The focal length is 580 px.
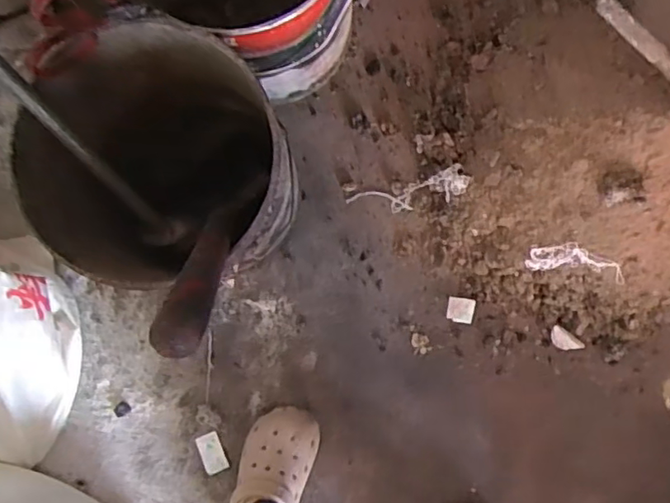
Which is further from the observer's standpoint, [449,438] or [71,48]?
[449,438]

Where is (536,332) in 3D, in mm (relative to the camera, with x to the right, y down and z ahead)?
(338, 136, 979)

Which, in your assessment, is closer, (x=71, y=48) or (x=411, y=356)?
(x=71, y=48)

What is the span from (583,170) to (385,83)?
359mm

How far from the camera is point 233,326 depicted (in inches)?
39.49

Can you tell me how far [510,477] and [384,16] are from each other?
81.0cm

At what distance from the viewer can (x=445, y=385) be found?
988 millimetres

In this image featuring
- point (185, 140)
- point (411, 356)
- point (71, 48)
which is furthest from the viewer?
point (411, 356)

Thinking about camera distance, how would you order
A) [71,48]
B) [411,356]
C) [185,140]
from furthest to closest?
[411,356] > [185,140] > [71,48]

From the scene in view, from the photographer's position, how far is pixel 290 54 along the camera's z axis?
2.657 ft

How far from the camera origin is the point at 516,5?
1003 mm

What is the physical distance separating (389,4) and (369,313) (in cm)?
53.6

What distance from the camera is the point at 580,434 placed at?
977 millimetres

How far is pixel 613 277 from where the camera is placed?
3.006ft

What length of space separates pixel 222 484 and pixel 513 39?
35.29 inches

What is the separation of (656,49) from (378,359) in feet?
2.041

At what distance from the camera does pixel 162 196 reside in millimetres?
820

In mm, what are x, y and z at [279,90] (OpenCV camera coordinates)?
(-92, -267, 964)

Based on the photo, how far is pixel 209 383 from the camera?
1.010 m

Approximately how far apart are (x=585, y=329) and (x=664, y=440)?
0.742 ft

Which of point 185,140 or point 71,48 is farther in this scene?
point 185,140

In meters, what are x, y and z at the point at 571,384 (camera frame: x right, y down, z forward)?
(0.396, 0.223, 0.978)

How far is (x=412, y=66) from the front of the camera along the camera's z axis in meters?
0.999
